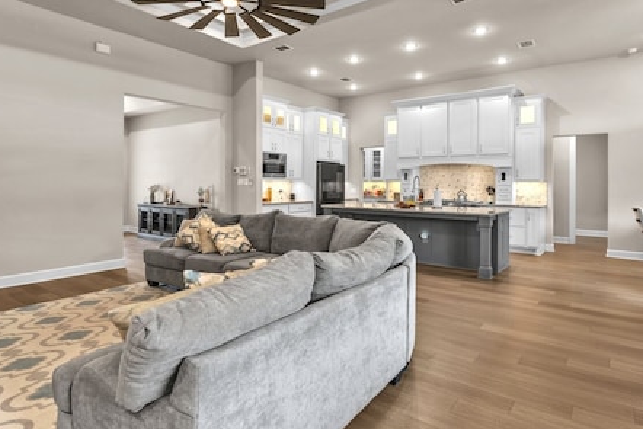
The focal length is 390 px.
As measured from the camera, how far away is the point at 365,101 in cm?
956

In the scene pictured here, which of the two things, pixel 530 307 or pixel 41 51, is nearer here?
pixel 530 307

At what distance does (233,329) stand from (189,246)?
3.49 m

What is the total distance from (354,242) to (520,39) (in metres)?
4.62

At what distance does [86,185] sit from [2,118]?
1.22m

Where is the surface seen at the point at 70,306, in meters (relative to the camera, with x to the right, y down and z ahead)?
(-2.52, 0.91, 4.02)

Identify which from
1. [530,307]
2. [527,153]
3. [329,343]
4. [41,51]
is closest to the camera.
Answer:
[329,343]

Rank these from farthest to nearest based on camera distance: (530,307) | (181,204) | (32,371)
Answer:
(181,204), (530,307), (32,371)

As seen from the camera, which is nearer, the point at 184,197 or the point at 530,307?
the point at 530,307

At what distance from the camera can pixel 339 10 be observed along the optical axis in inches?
192

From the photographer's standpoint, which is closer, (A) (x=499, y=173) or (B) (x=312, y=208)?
(A) (x=499, y=173)

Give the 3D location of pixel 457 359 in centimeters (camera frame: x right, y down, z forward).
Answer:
(98, 103, 282)

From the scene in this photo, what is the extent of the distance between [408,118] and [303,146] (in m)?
2.38

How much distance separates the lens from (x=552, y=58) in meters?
6.66

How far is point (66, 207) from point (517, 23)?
6.61m

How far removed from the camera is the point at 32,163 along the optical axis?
16.2 feet

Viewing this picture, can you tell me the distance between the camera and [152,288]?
467 cm

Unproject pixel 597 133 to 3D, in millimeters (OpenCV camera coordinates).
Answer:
(4848, -1444, 6658)

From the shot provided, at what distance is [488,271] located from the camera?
5.02 m

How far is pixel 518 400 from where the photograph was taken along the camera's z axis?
7.57 feet

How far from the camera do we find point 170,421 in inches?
49.4

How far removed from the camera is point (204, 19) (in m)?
3.95

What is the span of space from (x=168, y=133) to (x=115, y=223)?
3883 mm
